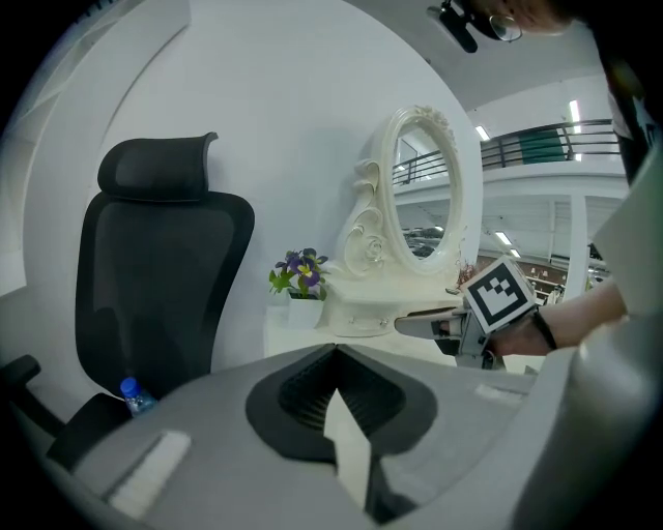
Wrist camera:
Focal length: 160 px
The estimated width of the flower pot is 60 mm.
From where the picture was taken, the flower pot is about 284 mm away.
